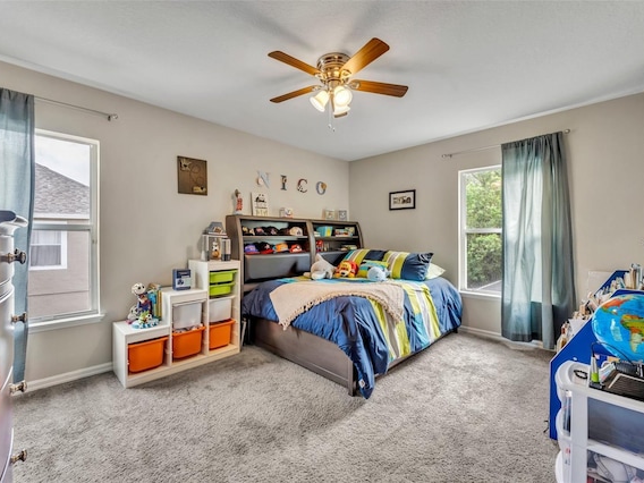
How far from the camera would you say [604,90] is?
266 centimetres

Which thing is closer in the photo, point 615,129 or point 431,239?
point 615,129

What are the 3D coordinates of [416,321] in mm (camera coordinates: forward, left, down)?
(2866, -885, 750)

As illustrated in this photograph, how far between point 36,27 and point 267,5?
146 centimetres

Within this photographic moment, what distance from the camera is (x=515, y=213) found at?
331 centimetres

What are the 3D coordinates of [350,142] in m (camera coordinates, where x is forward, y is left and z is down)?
(4.02, -0.38, -1.31)

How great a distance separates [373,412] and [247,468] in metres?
0.89

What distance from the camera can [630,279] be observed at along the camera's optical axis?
1984 mm

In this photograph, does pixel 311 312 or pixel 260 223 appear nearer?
pixel 311 312

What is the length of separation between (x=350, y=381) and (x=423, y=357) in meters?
1.06

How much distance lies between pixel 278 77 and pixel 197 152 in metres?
1.35

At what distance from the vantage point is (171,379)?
2.50 meters

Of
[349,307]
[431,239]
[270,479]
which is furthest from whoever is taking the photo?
[431,239]

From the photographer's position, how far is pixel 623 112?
2.77 meters

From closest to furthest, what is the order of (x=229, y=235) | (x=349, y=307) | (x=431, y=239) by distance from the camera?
(x=349, y=307)
(x=229, y=235)
(x=431, y=239)

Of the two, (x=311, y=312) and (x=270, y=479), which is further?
(x=311, y=312)

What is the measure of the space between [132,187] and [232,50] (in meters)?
1.58

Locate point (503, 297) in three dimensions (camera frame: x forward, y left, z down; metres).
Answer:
(3.33, -1.97, 0.61)

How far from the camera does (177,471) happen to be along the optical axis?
5.01ft

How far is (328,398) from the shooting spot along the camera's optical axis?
7.30ft

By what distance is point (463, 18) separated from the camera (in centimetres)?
176

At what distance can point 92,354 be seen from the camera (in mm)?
2551

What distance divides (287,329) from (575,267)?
2856 mm
